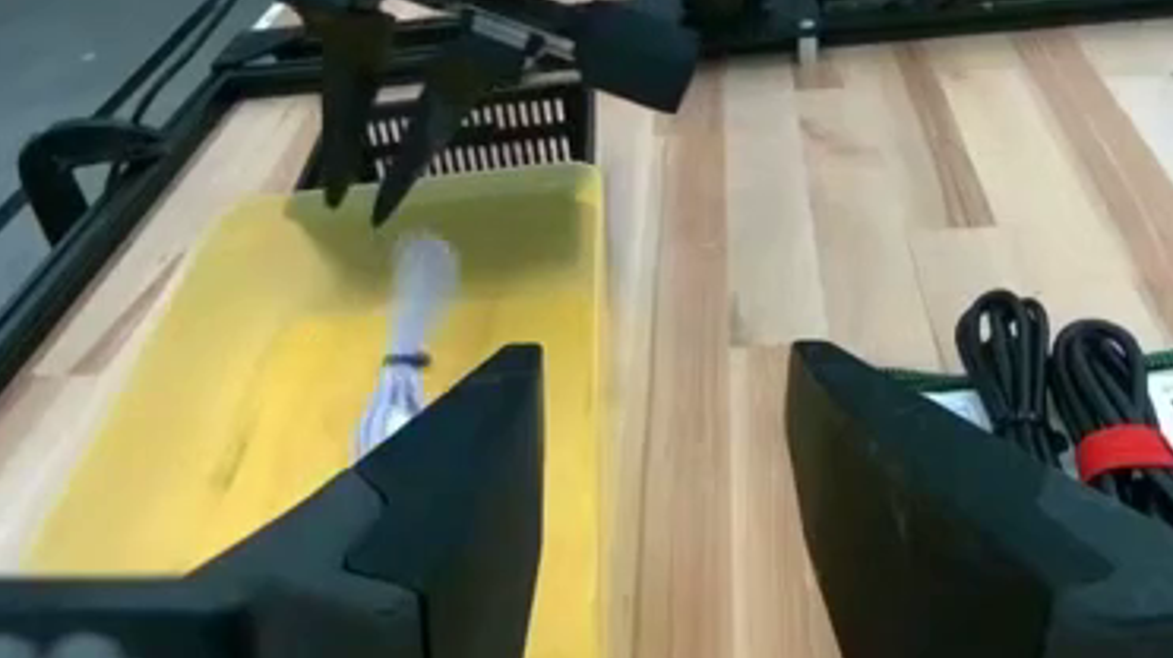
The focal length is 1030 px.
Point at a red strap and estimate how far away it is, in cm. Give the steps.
Location: (1120, 450)
Edge pixels: (1078, 457), (1168, 444)
Span in pixels = sqrt((1168 - 1078)^2 + (457 - 444)^2) = 91 px
Physical span: about 2.6 cm
Depth = focal length * physical span / span in pixels = 1030 * 2.6 / 91 = 29.4 cm
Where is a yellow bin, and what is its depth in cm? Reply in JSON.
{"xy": [219, 441], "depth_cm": 45.4}
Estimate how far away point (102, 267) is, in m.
0.599
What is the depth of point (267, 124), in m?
0.728
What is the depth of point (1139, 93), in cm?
59.5
